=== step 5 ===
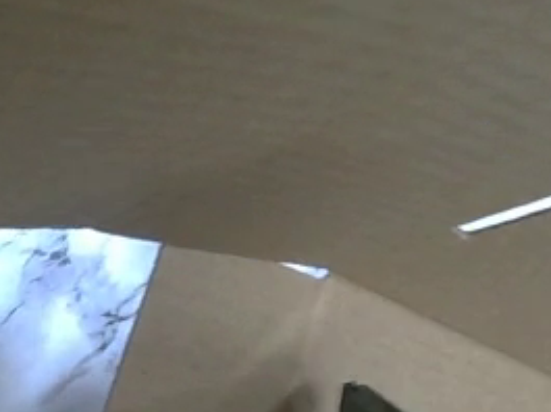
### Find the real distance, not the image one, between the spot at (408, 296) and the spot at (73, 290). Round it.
3 in

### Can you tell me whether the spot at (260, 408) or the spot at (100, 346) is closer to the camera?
the spot at (260, 408)

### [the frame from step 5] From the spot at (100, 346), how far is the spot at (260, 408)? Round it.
2 in

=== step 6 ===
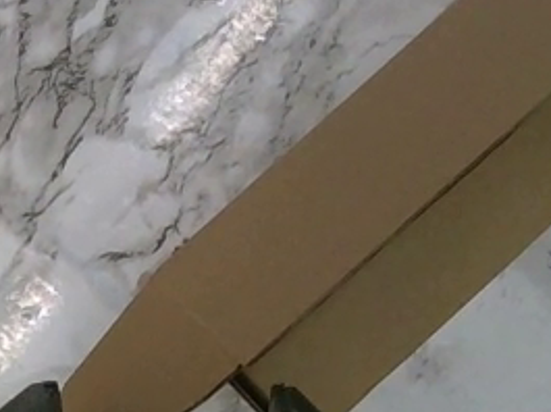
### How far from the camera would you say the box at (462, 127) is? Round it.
6 in

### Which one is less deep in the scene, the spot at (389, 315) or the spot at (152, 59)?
the spot at (389, 315)

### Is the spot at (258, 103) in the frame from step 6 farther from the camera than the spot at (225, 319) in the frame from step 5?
yes

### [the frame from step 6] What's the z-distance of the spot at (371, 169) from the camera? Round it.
6 in

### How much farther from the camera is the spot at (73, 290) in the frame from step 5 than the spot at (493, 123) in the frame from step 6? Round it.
1 in

